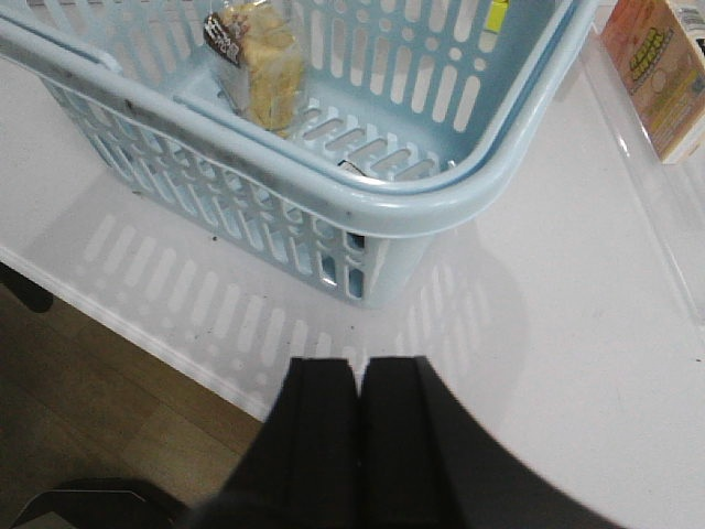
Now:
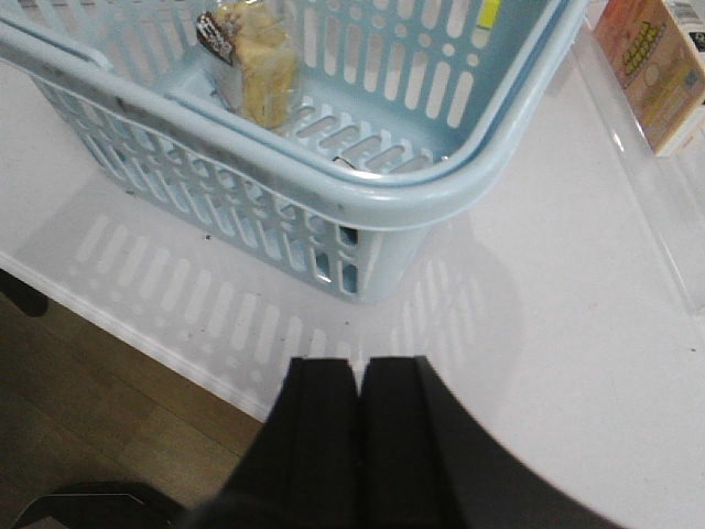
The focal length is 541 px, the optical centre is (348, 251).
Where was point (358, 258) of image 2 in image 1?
[365, 263]
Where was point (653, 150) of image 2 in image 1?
[660, 157]
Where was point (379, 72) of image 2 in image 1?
[386, 74]
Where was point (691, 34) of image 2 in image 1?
[698, 41]
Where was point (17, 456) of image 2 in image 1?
[20, 452]
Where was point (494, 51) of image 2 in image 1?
[501, 55]
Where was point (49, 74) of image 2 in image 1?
[57, 75]
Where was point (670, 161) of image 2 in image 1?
[676, 168]
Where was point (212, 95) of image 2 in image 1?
[218, 96]
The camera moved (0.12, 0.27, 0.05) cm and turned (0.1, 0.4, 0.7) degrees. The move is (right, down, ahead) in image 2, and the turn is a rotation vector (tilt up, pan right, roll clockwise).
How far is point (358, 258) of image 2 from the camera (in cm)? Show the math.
Match in image 1: (365, 263)
Lens distortion: small
Without the rotation = (365, 263) rotated by (-0.1, -0.4, -0.7) degrees = (361, 264)
Parallax in y = 264 - 258 = 6 px, too small to triangulate
Depth ~ 30.5 cm
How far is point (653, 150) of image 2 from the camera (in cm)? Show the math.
Match in image 1: (660, 157)
Lens distortion: small
Without the rotation = (660, 157) rotated by (-0.1, -0.4, -0.7) degrees = (654, 155)
Parallax in y = 155 - 150 = 5 px, too small to triangulate
Depth ~ 45.2 cm
